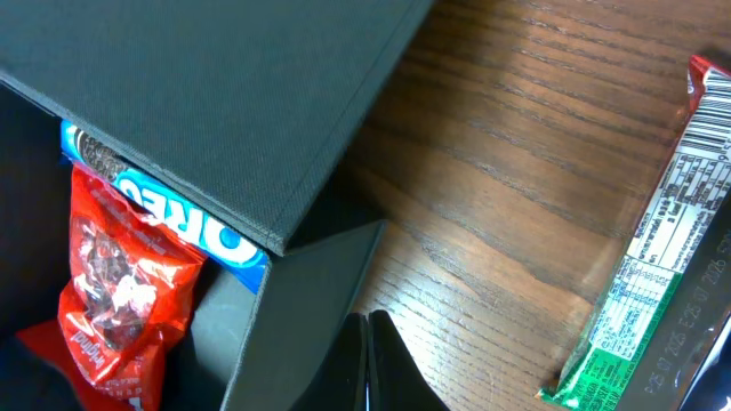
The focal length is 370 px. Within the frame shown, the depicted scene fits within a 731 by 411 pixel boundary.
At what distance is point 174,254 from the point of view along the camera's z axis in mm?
191

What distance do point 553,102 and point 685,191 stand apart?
0.171 feet

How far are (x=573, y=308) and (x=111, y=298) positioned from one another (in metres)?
0.23

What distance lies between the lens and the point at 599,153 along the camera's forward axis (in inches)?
5.32

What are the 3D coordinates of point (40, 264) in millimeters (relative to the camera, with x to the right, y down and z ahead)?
(-206, 39, 235)

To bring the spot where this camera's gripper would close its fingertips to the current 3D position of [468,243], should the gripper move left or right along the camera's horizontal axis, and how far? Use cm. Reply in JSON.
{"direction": "right", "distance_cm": 4.6}

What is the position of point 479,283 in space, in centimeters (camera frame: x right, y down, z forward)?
(5.0, 3.5, 15.9)

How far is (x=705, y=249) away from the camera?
0.11 meters

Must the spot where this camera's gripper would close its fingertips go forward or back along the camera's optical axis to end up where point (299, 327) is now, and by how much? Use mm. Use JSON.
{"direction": "forward", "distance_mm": 44}

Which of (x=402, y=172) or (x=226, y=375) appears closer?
(x=402, y=172)

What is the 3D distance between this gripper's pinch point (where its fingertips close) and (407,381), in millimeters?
36

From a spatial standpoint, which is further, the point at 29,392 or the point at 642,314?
the point at 29,392

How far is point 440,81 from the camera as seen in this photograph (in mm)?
156

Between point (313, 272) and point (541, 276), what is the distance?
9.1 cm

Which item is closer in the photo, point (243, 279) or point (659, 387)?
point (659, 387)

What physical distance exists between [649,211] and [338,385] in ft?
0.37

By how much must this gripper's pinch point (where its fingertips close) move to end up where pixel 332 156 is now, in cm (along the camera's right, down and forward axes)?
(-0.8, -4.8, 0.8)

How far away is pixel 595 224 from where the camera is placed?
138 mm

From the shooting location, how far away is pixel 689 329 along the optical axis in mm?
113

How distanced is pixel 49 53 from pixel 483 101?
173 mm

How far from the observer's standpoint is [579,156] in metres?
0.14

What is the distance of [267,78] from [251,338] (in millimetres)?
80

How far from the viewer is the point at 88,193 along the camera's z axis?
0.670 feet

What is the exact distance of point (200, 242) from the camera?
165 mm

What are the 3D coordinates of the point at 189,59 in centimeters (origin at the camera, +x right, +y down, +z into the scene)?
(-5.9, -4.9, 12.7)

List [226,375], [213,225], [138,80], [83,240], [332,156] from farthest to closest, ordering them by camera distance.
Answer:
[226,375] > [83,240] > [213,225] > [138,80] > [332,156]

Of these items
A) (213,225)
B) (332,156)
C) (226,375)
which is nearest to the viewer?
(332,156)
